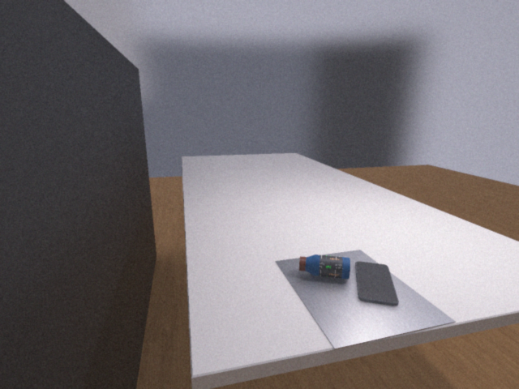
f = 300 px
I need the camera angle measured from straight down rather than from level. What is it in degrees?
74

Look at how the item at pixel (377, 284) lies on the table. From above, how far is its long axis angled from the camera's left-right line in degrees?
76

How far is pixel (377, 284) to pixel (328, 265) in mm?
100

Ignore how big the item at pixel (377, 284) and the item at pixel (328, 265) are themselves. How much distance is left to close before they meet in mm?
15

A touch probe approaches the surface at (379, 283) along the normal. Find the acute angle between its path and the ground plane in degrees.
90

